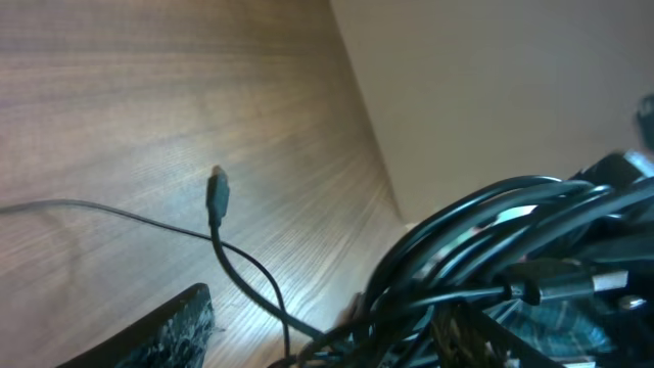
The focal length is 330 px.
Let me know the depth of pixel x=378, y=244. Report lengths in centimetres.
Roughly 79.8 centimeters from the viewpoint.
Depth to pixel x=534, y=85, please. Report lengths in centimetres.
76.0 centimeters, roughly.
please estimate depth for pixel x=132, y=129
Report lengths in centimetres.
Roughly 33.3 centimeters.
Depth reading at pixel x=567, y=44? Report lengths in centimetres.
The depth is 70.8 centimeters.
